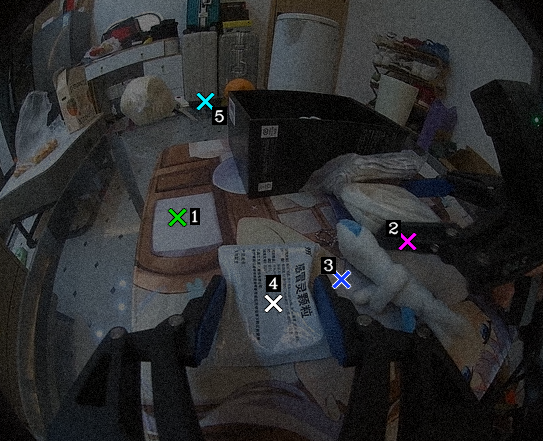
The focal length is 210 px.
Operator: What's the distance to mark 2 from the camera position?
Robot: 10.8 centimeters
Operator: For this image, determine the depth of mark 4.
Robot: 11.4 centimeters
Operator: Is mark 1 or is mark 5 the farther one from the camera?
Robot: mark 5
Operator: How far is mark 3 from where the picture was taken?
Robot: 13.9 centimeters
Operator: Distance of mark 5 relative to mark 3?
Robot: 195.1 centimeters
